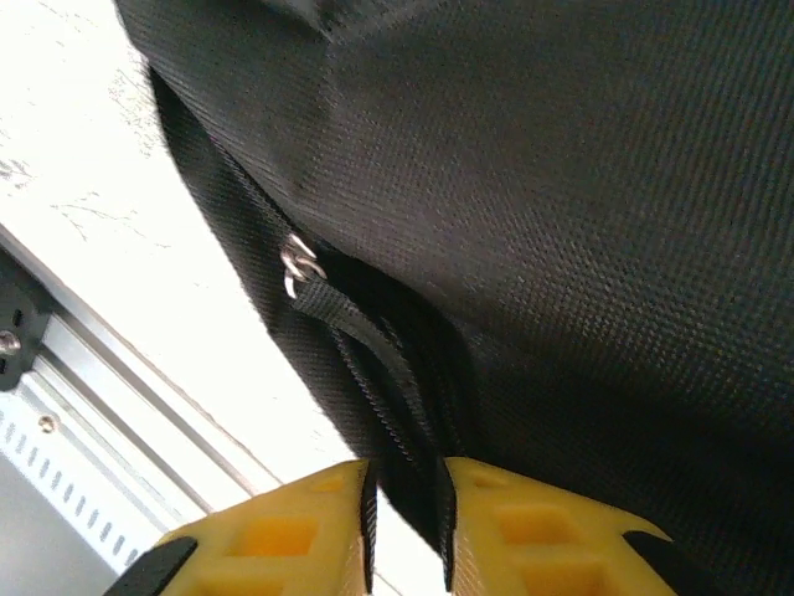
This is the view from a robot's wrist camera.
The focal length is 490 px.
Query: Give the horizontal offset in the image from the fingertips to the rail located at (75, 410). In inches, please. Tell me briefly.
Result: From here, 7.2 inches to the left.
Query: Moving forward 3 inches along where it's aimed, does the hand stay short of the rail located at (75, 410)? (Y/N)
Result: Y
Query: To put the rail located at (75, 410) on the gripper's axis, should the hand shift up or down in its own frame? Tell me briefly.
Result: Shift down.
